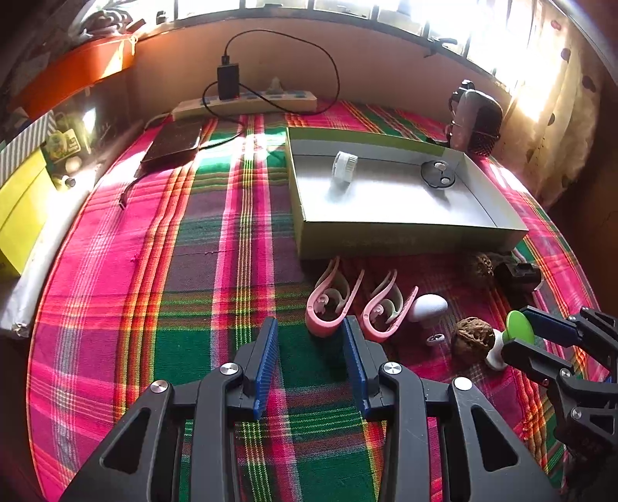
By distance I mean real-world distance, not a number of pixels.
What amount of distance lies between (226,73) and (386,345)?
1.431 feet

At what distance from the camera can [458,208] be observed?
22.2 centimetres

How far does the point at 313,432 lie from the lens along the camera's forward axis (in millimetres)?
97

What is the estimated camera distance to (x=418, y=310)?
124 mm

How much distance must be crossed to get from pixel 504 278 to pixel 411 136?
30.3cm

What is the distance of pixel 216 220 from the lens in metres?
0.175

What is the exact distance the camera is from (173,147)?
0.227m

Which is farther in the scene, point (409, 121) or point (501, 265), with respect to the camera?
point (409, 121)

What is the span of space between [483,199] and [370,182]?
0.156 metres

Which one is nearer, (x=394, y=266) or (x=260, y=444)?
(x=260, y=444)

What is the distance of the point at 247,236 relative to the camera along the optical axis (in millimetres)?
169

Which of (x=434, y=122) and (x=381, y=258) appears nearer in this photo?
(x=381, y=258)

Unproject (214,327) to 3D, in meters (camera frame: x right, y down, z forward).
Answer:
(-0.055, 0.037, 0.126)

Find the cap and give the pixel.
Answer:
[520, 328]

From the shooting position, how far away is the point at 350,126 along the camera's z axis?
0.325 metres

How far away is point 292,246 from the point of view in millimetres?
166

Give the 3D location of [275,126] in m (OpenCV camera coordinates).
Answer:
(-0.048, -0.193, 0.297)

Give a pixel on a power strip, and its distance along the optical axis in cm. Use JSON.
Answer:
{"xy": [247, 104], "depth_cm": 32.4}

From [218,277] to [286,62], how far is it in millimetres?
471
